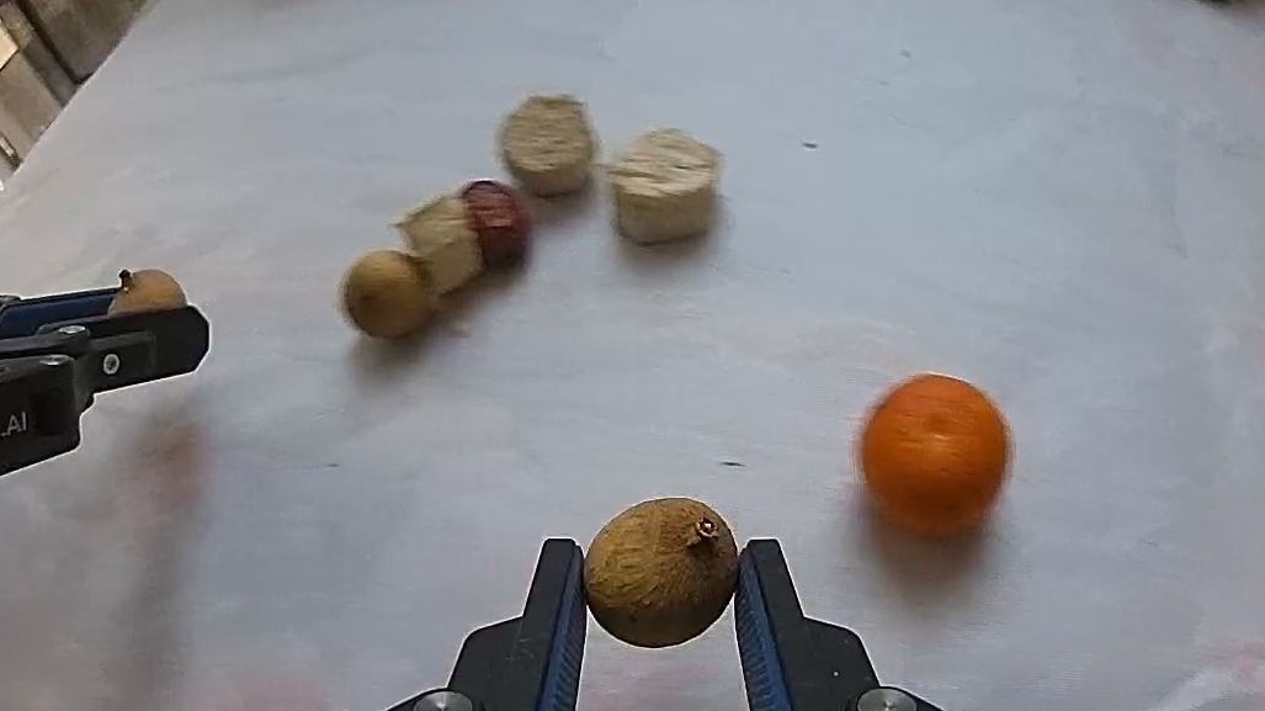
If the image were rotated 180 degrees in its own plane, which side of the small tan fruit seen at column 663, row 556 would the orange seen at column 936, row 440 be on, right or left?
[1] right [2] left
[2] left
To widen the gap between the small tan fruit seen at column 663, row 556 and the orange seen at column 936, row 440 by moving only the small tan fruit seen at column 663, row 556, should it be shoved left or right in the image?
[1] right [2] left
[2] left
